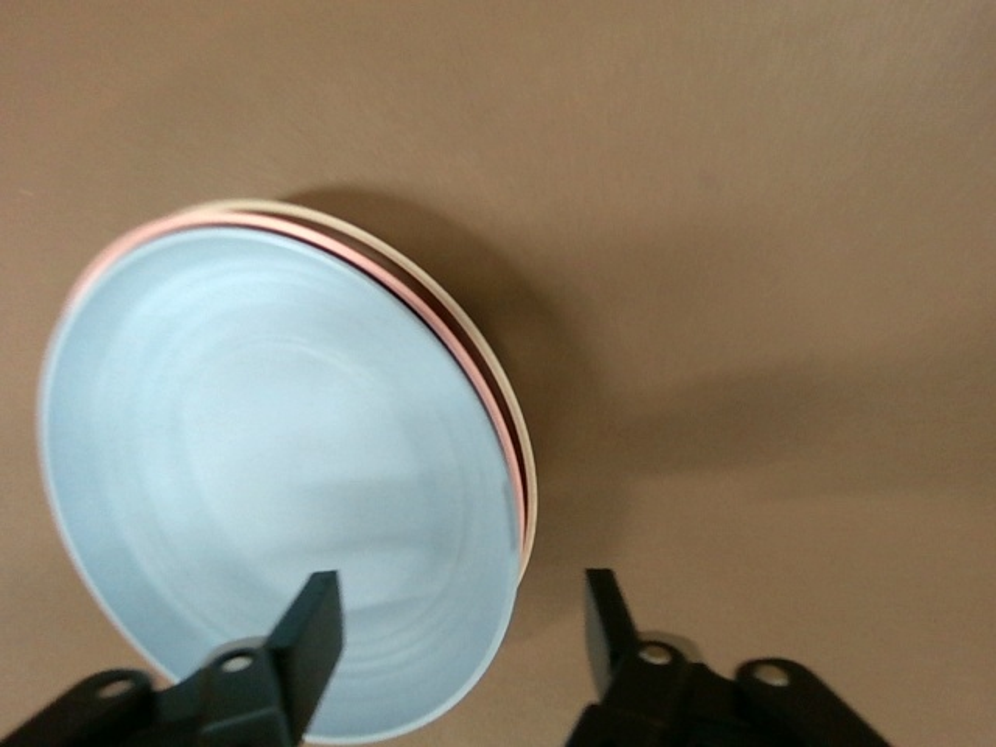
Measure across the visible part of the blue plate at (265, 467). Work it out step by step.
Physical span ≈ 18.9 cm
Edges: (84, 288), (475, 679)
Span in pixels = √((475 − 84)² + (679 − 288)²) = 553 px
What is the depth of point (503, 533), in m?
0.204
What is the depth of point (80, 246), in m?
0.261
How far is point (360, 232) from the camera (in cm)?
21.8
